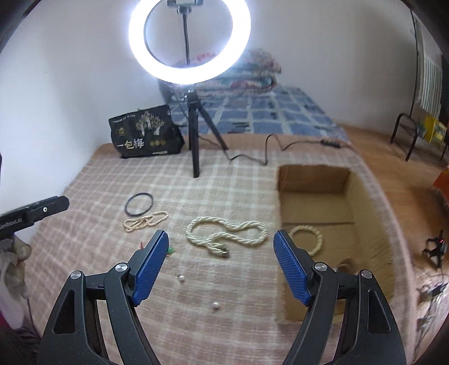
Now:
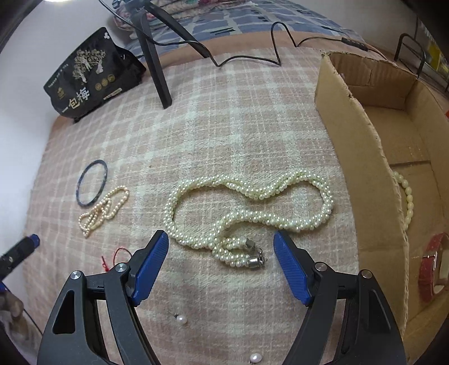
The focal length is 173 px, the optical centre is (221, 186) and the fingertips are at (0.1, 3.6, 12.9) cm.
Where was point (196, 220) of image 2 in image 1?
[202, 234]
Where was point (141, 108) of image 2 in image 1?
[179, 172]
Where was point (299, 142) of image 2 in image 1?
[258, 209]
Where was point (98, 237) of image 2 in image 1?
[139, 233]
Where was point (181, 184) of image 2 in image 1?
[198, 218]
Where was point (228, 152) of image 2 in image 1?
[223, 208]
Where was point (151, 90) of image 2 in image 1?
[187, 162]
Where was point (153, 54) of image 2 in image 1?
[196, 139]
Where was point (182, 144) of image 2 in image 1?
[202, 200]
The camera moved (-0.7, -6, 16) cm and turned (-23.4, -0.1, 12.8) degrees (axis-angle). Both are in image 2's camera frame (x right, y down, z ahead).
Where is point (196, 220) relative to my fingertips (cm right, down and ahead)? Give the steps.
Same point in image 1: (202, 234)
Lens distortion: small
Without the rotation = (202, 234) rotated by (23.4, 0.1, -12.8) degrees = (206, 165)
Parallax in y = 165 − 220 = -55 px
Pixels from centre = 165 − 186 = -21 px
Depth = (focal length × move down − pixels from centre × move ahead) ÷ parallax = (173 × (-6) − (-21) × 16) ÷ (-55) = (-1038 − (-336)) ÷ (-55) = -702 ÷ (-55) = 12.8 cm
Right of the camera = (x − centre x) × depth ÷ focal length = (196 − 221) × 12.8 ÷ 173 = -1.8 cm
Down from the camera = (y − centre y) × depth ÷ focal length = (220 − 186) × 12.8 ÷ 173 = 2.5 cm
Offset = (right, down, depth) − fingertips = (-1.8, 2.5, 12.8) − (0.1, 3.6, 12.9) = (-1.9, -1.1, -0.1) cm
If I closed now, would that point be between the fingertips? maybe
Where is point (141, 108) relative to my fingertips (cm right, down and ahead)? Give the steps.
Same point in image 1: (179, 172)
Lens distortion: too large to triangulate
Depth by eye ≈ 21.7 cm
Right of the camera ≈ -11.9 cm
Down from the camera ≈ -11.5 cm
Offset = (right, down, depth) − fingertips = (-11.9, -11.5, 21.7) − (0.1, 3.6, 12.9) = (-12.0, -15.1, 8.8) cm
If I closed now, would that point be between the fingertips? no
